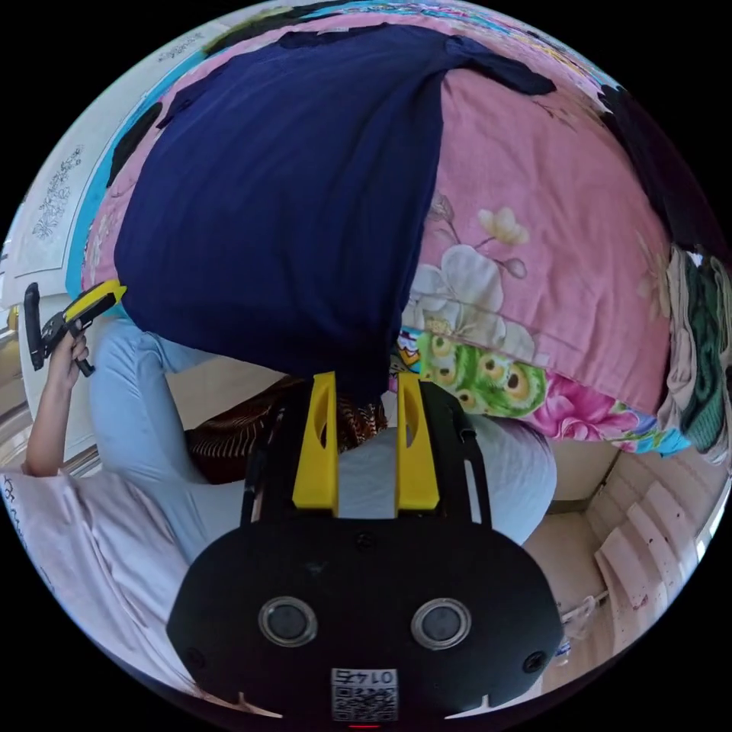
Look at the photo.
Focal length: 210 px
- Which of point (415, 406) and point (470, 258) is the camera farther from?
- point (470, 258)
- camera distance: point (515, 307) less than point (410, 555)?
- no
- Which is the more distant of point (467, 534) and point (455, 255)?
- point (455, 255)
- Find the distance between point (419, 284) and the camera. (in cm)
- 14.6 centimeters
